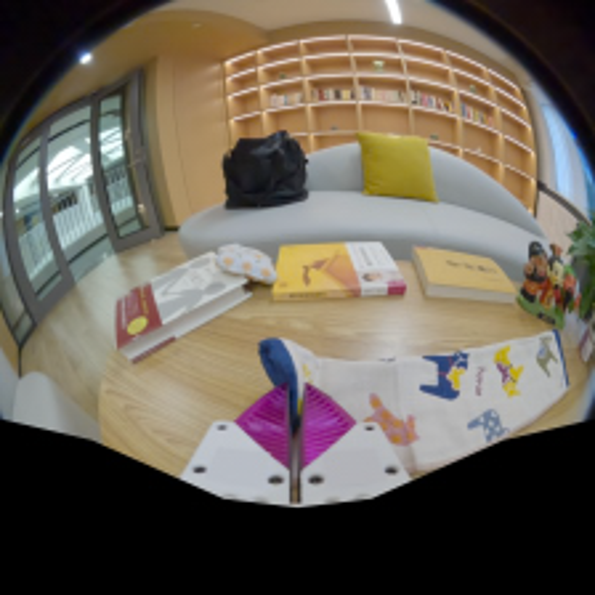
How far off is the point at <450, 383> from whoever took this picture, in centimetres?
18.8

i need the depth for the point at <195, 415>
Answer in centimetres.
20.1

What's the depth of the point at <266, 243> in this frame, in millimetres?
745

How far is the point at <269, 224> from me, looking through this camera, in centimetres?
77.1

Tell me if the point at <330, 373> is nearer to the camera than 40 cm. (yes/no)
yes

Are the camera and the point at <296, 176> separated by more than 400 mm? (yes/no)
yes

